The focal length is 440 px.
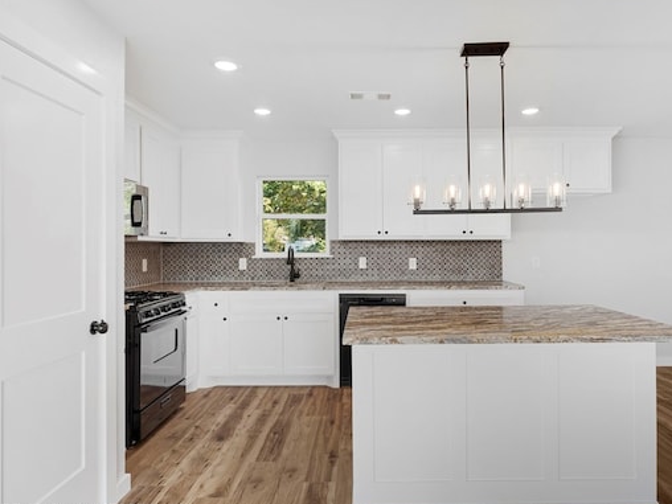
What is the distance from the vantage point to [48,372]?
1.86 m

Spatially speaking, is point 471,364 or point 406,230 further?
point 406,230

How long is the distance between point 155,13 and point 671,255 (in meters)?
5.01

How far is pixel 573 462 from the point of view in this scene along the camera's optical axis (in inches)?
81.5

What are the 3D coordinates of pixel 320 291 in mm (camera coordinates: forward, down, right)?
(4050, 361, -129)

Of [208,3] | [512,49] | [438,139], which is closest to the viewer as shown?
[208,3]

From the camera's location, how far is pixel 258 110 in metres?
3.64

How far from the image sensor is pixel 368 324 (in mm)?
2242

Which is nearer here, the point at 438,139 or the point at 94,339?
the point at 94,339

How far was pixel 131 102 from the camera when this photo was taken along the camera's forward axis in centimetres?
345

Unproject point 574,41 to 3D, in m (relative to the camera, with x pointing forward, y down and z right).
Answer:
(2.27, -1.14, 1.30)

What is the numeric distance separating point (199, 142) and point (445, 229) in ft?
8.34

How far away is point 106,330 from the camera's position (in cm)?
213

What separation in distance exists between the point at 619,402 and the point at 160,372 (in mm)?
2864

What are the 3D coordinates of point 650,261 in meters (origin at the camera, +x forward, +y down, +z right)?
(4.35, 0.10, 3.28)

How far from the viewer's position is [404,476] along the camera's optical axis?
6.99ft

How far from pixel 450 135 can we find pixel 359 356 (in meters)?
2.78

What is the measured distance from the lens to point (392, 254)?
4.61 metres

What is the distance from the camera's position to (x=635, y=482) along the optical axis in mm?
2051

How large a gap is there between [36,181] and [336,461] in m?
2.10

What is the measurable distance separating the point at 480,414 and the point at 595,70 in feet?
7.27

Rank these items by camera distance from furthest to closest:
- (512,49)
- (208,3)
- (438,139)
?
(438,139) → (512,49) → (208,3)

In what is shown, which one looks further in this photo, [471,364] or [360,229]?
[360,229]
